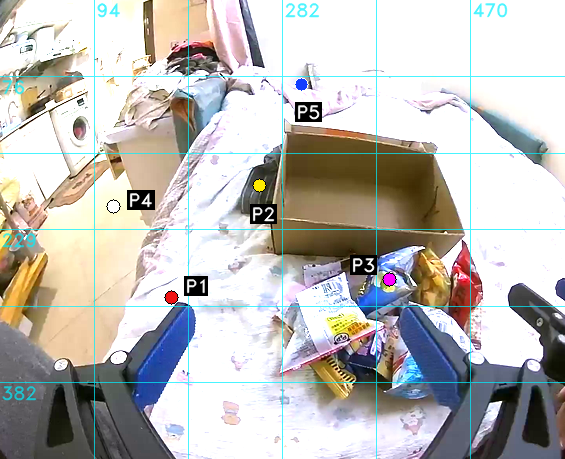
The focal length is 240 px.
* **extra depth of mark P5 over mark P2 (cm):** 108.8
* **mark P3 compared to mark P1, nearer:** mark P3
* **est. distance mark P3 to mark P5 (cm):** 171.2
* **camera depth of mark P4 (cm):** 134.4
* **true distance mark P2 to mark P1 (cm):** 25.0
